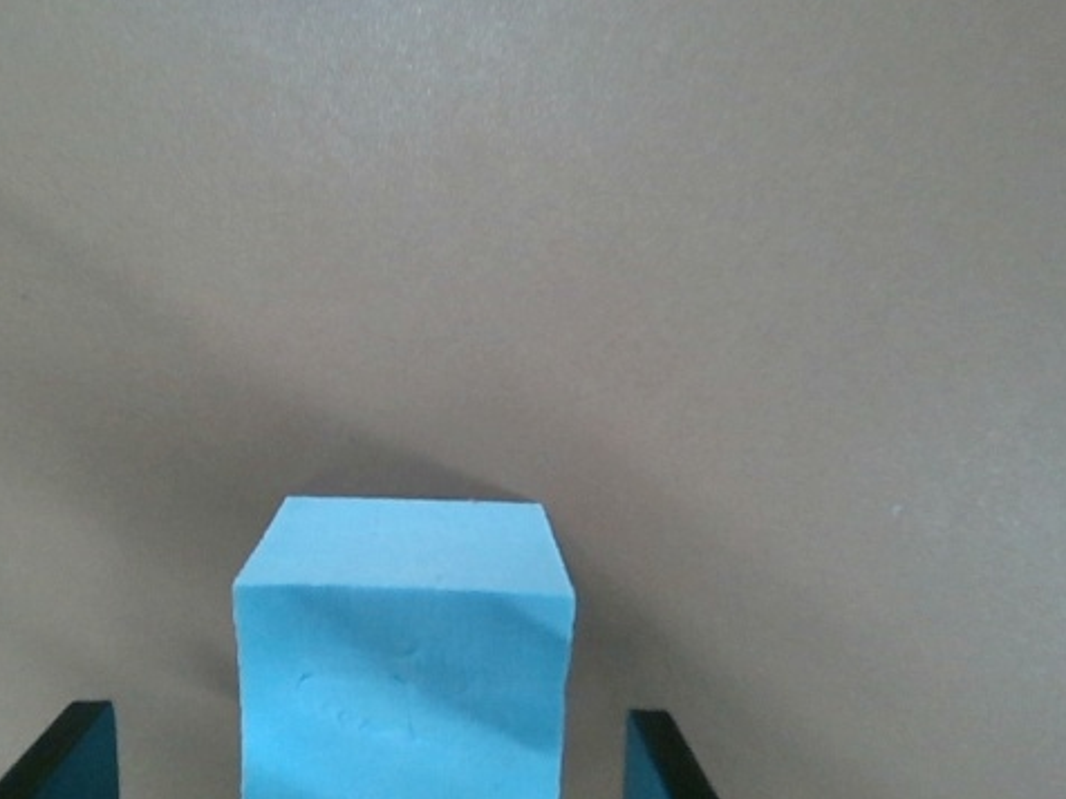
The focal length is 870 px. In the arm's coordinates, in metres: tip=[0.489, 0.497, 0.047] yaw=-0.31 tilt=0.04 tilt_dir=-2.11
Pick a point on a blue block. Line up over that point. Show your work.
Blue block: pixel (401, 627)
Where the gripper would land: (378, 723)
Gap right in the image ≈ 0.006 m
Gap up in the image ≈ 0.022 m
Image right, in the arm's axes = (cos(yaw), sin(yaw)) = (cos(-0.31), sin(-0.31)) = (0.952, -0.305)
Image up, in the arm's axes = (-sin(yaw), cos(yaw)) = (0.305, 0.952)
Move = gap right * image right + gap up * image up = 0.006 * (0.952, -0.305) + 0.022 * (0.305, 0.952) = (0.012, 0.019) m
New position = tip + move = (0.489, 0.497) + (0.012, 0.019) = (0.501, 0.516) m
Distance to move = sqrt(0.012^2 + 0.019^2) = 0.022 m
Lined up already (within 0.02 m)? 0.022 >= 0.02, so no
